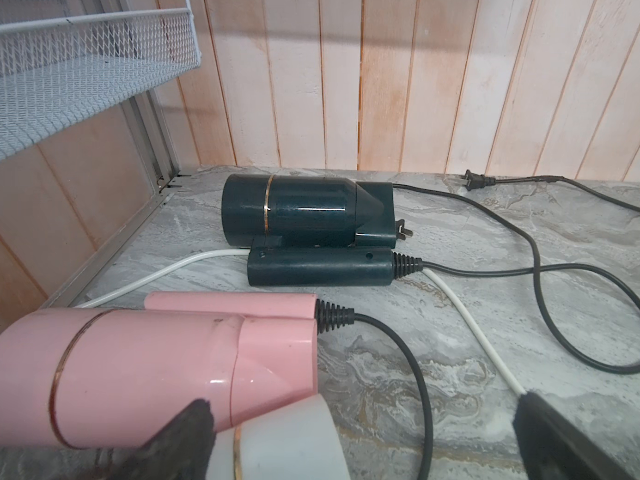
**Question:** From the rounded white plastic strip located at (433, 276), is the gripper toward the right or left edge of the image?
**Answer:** left

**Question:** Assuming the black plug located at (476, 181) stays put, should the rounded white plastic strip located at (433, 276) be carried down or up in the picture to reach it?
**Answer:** up

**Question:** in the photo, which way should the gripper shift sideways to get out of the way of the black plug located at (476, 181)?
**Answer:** left

